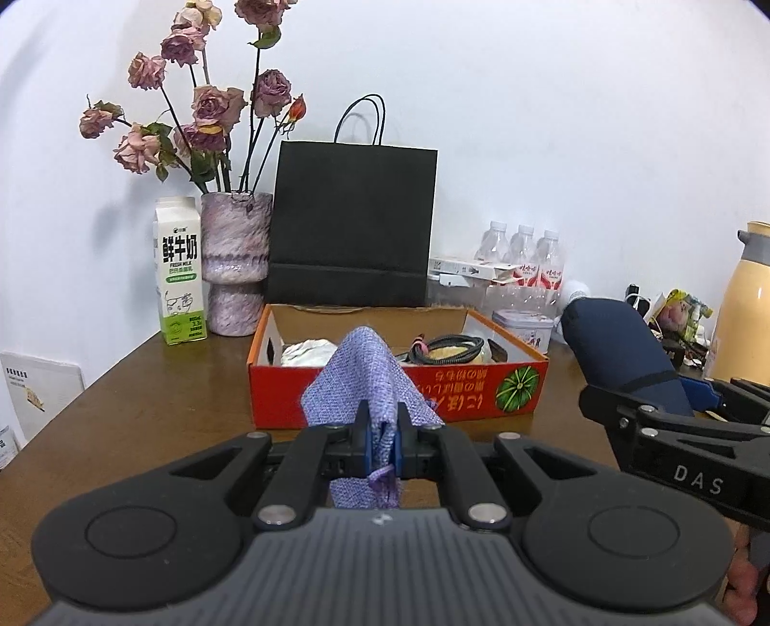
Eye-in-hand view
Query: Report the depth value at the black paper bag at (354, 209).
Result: 54 cm
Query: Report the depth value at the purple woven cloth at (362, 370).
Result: 15 cm
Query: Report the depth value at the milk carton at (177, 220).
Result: 47 cm
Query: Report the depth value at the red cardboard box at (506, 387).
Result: 38 cm
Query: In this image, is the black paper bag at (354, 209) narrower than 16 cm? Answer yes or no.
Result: No
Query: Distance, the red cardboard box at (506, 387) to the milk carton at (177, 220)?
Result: 51 cm
